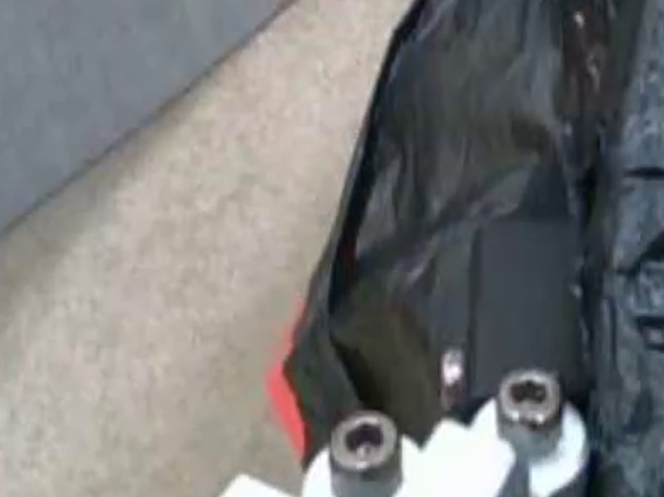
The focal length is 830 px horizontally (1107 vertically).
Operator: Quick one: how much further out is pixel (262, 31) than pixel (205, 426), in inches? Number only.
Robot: 5.6
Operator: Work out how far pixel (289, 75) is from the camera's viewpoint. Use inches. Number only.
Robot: 24.9
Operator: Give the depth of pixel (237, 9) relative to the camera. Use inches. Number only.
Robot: 24.5
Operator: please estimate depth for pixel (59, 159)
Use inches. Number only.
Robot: 23.0
